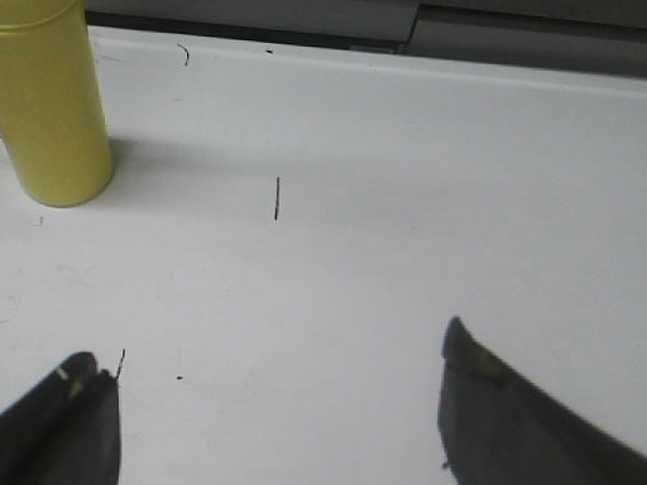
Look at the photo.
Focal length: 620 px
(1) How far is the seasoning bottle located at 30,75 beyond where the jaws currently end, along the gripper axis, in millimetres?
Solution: The seasoning bottle located at 30,75: 225 millimetres.
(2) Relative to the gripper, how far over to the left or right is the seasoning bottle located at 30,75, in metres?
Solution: 0.123 metres to the left, more or less.
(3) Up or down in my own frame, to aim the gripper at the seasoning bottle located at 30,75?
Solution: Shift up.
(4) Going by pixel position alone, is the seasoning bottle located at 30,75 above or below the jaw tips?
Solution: The seasoning bottle located at 30,75 appears above the jaw tips in the image.
